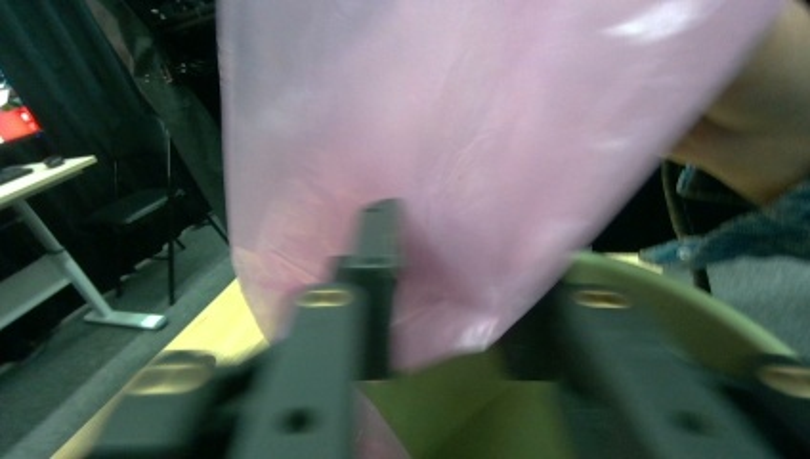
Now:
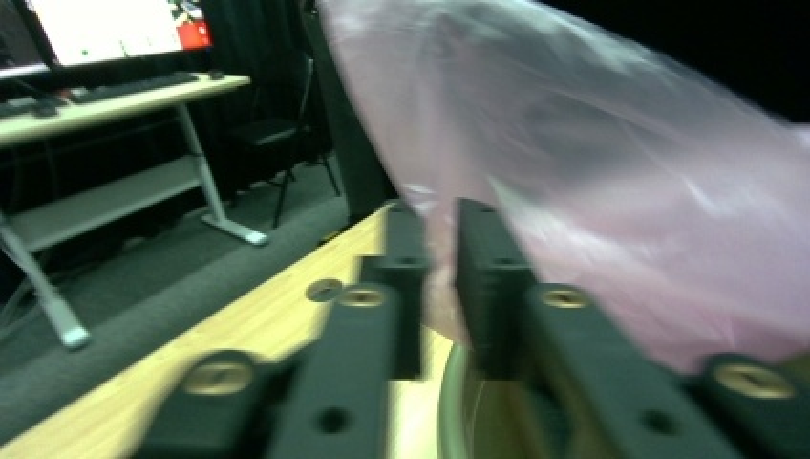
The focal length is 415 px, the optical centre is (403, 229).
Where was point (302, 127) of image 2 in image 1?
[174, 192]
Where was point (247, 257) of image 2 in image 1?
[146, 345]
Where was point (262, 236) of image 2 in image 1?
[159, 317]
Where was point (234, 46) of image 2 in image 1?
[72, 125]
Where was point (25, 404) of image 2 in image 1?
out of view
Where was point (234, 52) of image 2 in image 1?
[74, 131]
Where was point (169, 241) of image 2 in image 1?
[47, 356]
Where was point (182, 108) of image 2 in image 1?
[22, 205]
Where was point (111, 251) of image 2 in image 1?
out of view
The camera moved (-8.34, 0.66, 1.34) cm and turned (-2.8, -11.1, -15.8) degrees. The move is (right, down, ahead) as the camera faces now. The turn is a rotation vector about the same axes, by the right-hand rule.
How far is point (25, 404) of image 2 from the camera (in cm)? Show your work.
Same point in image 1: out of view, so can't triangulate
Depth ~ 123.7 cm
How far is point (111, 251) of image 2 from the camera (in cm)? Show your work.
Same point in image 1: out of view, so can't triangulate
Depth ~ 192.4 cm
